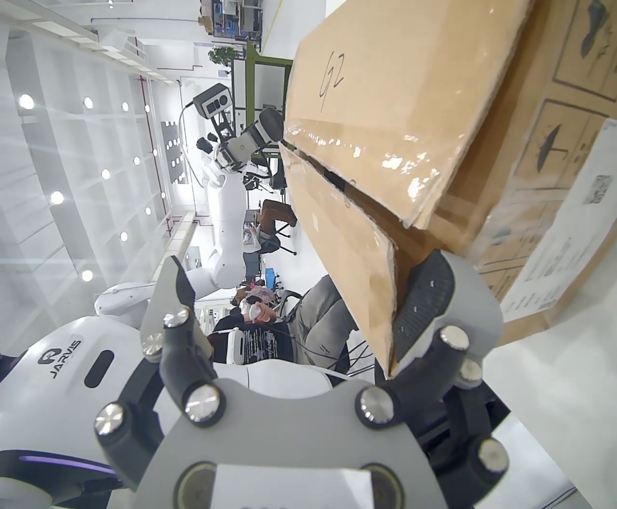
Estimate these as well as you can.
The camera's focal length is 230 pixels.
Q: What's the camera depth reading for pixel (434, 92)?
A: Around 8.4 centimetres.
Q: Is pixel (419, 324) at a shallower depth than pixel (223, 51)? Reply YES or NO.
A: YES.
Q: Check whether the distance from the camera to pixel (384, 151) is below 20 centimetres. Reply YES or NO.
A: YES.
Q: What's the camera depth reading for pixel (93, 120)?
A: Around 451.5 centimetres.
Q: Give me the range from the camera to pixel (455, 196).
A: Around 9.5 centimetres.
Q: How far from the camera would you say pixel (404, 168) is?
A: Around 9.6 centimetres.
